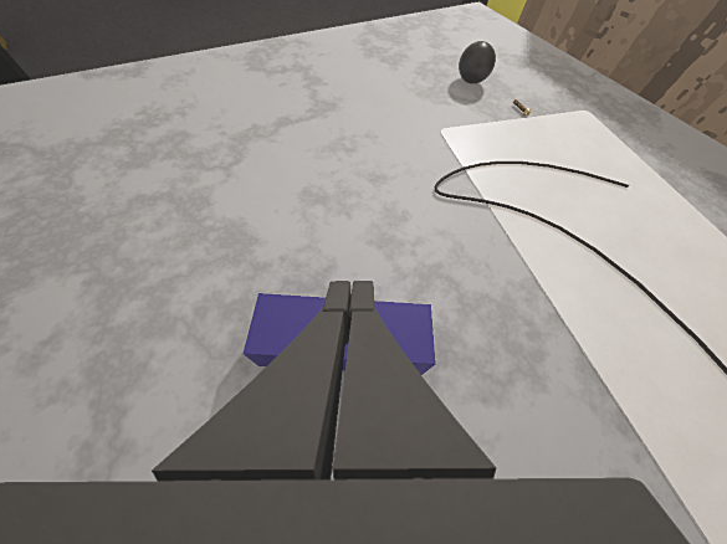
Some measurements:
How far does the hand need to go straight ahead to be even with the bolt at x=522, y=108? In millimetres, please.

The bolt at x=522, y=108: 335 millimetres.

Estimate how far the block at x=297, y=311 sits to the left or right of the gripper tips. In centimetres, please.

Looks like 4.0 centimetres to the left.

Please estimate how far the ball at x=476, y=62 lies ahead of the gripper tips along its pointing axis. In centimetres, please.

About 35.5 centimetres, forward only.

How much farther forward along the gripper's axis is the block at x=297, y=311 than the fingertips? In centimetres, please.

Approximately 4.4 centimetres.

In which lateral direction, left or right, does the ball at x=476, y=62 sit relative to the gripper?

Should be right.

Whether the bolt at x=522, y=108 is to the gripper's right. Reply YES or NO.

YES

